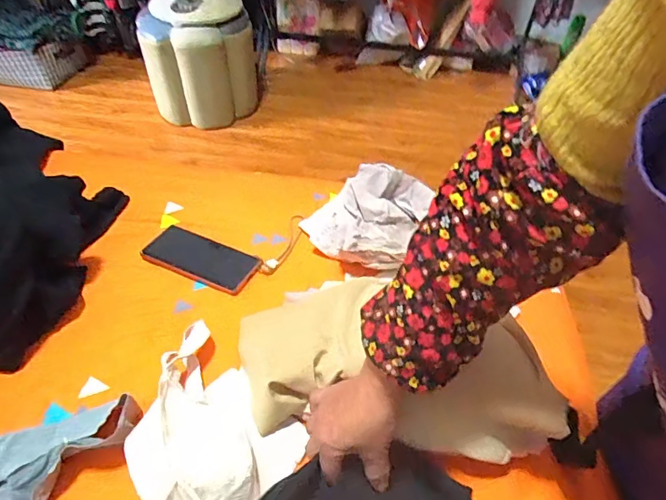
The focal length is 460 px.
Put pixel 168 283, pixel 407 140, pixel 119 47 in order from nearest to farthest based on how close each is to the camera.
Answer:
pixel 168 283, pixel 407 140, pixel 119 47

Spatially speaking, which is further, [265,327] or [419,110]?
[419,110]

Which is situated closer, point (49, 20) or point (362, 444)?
point (362, 444)

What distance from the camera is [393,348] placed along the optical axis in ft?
1.16

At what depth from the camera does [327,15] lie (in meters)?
1.89

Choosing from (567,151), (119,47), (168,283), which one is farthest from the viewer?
(119,47)

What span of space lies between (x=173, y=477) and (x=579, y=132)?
1.416ft

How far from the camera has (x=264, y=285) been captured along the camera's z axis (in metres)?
0.64

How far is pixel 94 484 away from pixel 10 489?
0.07 meters

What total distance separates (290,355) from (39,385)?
28.6 cm

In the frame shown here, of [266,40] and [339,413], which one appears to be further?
[266,40]

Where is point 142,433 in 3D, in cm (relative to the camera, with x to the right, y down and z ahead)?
(-18.3, 17.7, 45.1)

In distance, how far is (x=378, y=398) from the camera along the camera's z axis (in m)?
0.39

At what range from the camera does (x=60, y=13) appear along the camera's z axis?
70.63 inches

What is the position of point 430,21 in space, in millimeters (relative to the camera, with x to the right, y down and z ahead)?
(417, -967, 1944)

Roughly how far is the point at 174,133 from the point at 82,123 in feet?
1.05

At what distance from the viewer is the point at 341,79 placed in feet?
6.44

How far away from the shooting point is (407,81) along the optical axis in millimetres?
2014

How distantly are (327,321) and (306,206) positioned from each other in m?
0.26

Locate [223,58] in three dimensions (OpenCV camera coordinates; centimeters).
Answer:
(-39.2, -68.7, 166.5)

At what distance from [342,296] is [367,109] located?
1403 millimetres

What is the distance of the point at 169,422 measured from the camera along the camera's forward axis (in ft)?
1.54

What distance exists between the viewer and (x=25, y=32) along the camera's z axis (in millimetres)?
1739
